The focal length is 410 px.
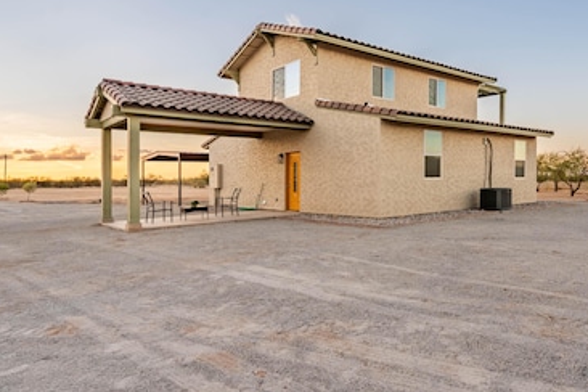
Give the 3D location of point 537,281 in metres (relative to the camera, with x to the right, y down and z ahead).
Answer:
(3.78, 1.31, 6.06)

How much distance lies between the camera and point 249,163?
1770 cm

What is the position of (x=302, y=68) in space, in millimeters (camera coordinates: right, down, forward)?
(393, -4938, 15279)

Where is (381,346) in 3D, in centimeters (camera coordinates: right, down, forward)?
(87, 145, 400)

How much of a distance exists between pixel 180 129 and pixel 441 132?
9512 millimetres

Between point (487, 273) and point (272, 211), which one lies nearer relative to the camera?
point (487, 273)

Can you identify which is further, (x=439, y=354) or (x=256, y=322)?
(x=256, y=322)

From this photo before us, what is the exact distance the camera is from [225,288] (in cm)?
628

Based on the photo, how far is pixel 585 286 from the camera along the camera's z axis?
5758 mm

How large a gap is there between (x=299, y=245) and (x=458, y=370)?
20.6 ft

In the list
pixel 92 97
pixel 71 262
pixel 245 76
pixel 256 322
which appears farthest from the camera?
pixel 245 76

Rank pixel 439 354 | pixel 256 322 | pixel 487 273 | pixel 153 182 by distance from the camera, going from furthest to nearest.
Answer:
pixel 153 182 → pixel 487 273 → pixel 256 322 → pixel 439 354

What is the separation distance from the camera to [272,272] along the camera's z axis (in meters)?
7.13

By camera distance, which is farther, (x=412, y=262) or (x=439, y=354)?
(x=412, y=262)

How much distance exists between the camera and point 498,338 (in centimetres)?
407

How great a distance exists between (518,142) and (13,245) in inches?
751

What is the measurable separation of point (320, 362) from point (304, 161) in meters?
11.9

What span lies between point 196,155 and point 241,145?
6.57 feet

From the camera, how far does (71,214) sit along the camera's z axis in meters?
18.6

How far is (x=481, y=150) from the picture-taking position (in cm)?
1638

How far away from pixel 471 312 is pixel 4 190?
120 feet

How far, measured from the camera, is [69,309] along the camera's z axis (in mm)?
5575

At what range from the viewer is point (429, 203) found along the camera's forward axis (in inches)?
581
